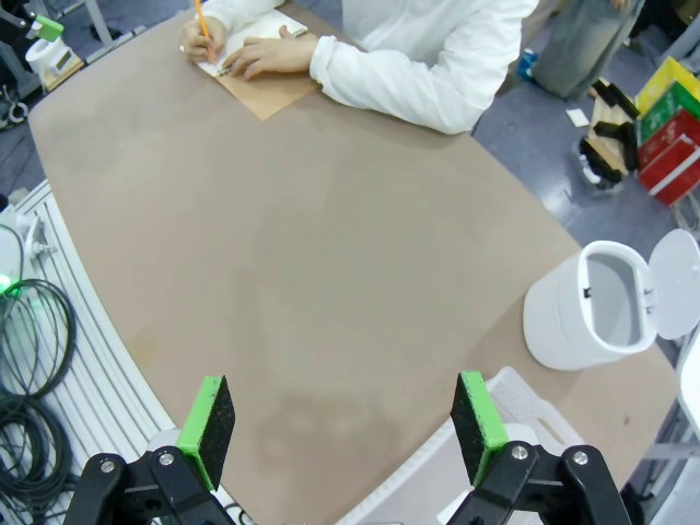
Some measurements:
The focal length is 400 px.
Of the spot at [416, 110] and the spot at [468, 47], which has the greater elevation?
The spot at [468, 47].
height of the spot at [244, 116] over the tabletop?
0.000 m.
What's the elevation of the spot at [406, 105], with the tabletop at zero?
0.051 m.
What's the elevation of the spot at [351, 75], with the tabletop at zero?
0.061 m.
